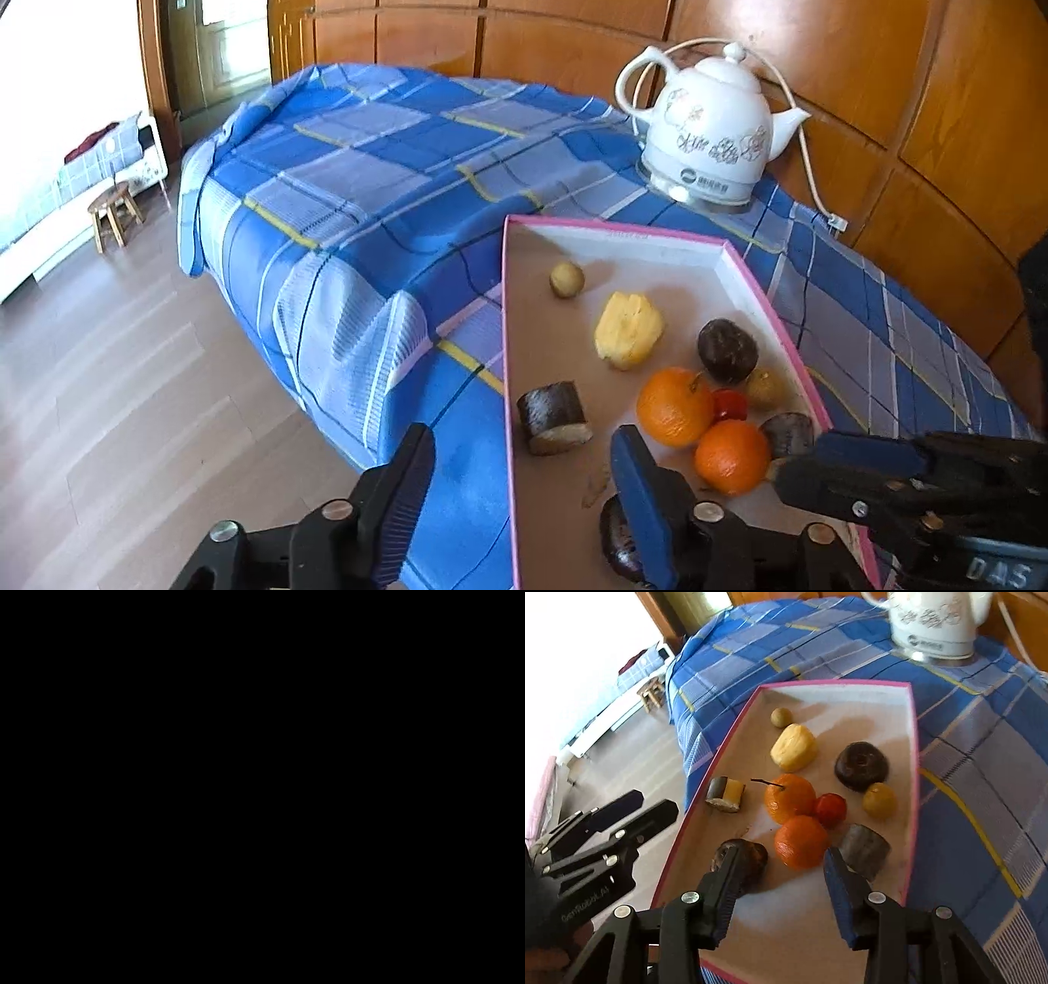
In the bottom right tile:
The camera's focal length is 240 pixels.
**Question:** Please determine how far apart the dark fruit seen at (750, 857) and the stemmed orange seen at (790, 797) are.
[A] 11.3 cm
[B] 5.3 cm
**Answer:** B

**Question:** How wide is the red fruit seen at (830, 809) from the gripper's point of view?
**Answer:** 2.4 cm

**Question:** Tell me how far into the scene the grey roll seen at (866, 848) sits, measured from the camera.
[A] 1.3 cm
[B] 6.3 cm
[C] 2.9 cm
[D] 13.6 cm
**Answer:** D

